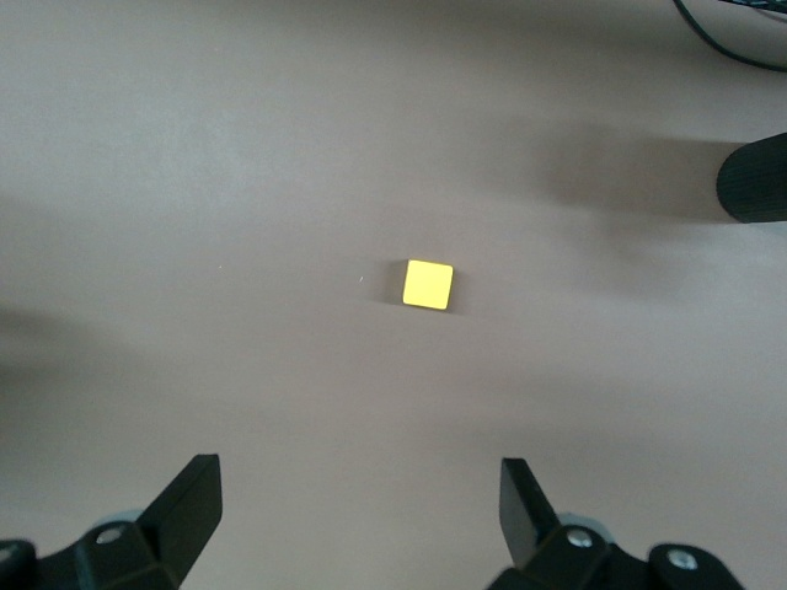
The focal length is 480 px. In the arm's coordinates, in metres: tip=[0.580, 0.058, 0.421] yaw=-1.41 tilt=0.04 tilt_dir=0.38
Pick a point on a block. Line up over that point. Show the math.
Block: pixel (428, 284)
Where the gripper would land: (387, 318)
Offset right in the image: about 0.047 m
Offset up in the image: about 0.043 m
Image right, in the arm's axes = (cos(yaw), sin(yaw)) = (cos(-1.41), sin(-1.41)) = (0.160, -0.987)
Image up, in the arm's axes = (-sin(yaw), cos(yaw)) = (0.987, 0.160)
Move = offset right * image right + offset up * image up = 0.047 * (0.160, -0.987) + 0.043 * (0.987, 0.160) = (0.050, -0.040) m
Goal = tip + move = (0.580, 0.058) + (0.050, -0.040) = (0.630, 0.018) m
Distance to move = sqrt(0.050^2 + (-0.040)^2) = 0.064 m
Lined up already (within 0.02 m)? 0.064 >= 0.02, so no
